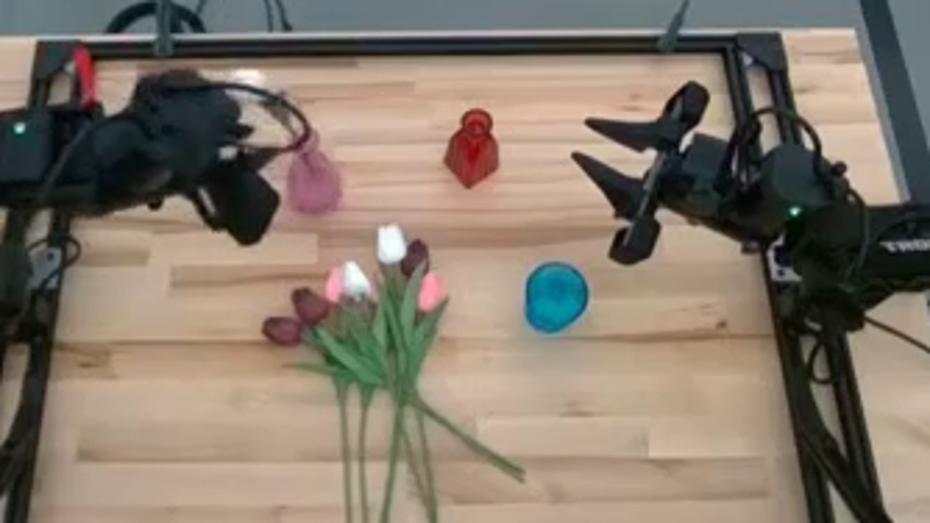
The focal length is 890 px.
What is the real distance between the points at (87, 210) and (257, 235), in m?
0.147
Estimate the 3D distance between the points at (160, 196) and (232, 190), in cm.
6.1
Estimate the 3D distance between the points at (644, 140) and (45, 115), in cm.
55.3
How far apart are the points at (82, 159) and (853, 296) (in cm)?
74.3
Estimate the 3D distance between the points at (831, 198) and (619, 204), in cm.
19.1
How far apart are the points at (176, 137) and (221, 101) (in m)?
0.082
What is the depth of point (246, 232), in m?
0.778
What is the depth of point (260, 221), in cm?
77.3
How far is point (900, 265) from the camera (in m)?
0.868
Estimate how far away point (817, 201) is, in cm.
77.4
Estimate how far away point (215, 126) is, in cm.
75.0
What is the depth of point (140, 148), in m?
0.655
